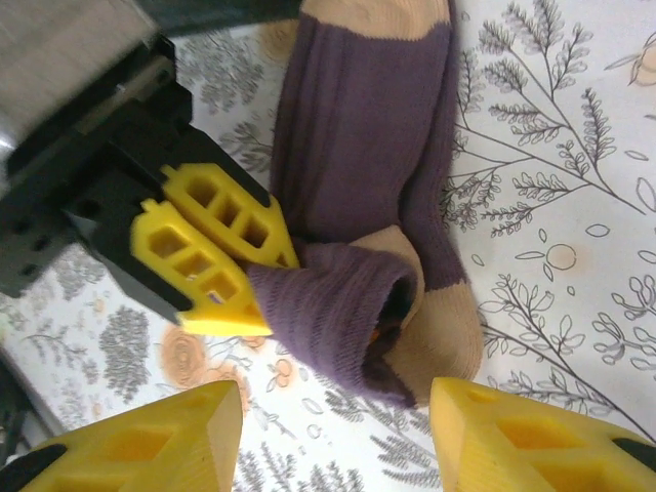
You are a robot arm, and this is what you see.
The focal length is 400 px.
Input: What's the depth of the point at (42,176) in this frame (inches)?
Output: Looks like 4.6 in.
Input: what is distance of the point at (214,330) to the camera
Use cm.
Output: That's 14.5 cm.
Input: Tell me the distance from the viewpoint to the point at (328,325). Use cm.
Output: It's about 11.8 cm away.
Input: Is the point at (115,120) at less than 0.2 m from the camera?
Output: Yes.
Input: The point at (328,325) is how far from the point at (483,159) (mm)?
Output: About 89 mm, straight-line.
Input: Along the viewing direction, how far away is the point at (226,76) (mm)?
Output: Roughly 233 mm from the viewpoint.
